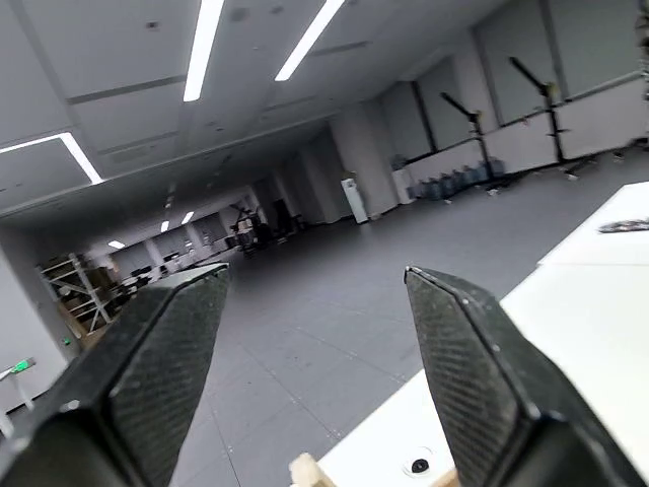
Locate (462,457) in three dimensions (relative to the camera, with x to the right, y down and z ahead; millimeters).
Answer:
(31, 43, 68)

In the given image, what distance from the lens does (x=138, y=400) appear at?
6.2 cm

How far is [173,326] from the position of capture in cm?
6.6

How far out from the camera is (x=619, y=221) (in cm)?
77.8

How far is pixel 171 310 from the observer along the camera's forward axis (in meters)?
0.066

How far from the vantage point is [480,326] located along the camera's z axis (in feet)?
0.196

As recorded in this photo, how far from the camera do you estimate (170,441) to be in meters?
0.070

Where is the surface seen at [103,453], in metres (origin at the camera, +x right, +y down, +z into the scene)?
(-0.043, 0.037, 0.059)

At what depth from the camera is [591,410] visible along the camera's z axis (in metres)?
0.050

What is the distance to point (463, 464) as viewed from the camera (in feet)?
0.222

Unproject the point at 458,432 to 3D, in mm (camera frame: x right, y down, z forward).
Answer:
(30, 39, 69)

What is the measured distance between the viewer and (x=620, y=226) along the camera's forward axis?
756 millimetres
